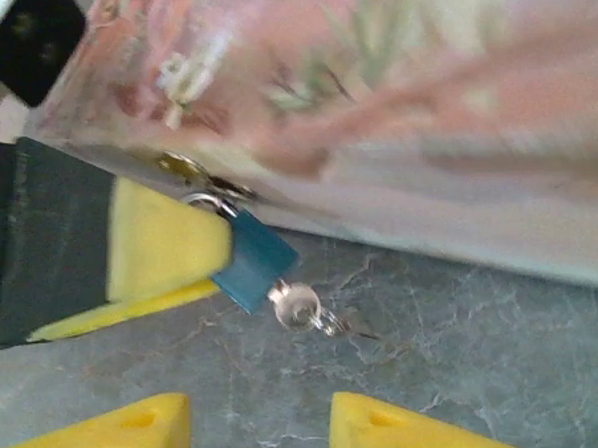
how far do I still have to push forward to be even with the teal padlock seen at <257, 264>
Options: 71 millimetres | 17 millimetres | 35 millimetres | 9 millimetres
71 millimetres
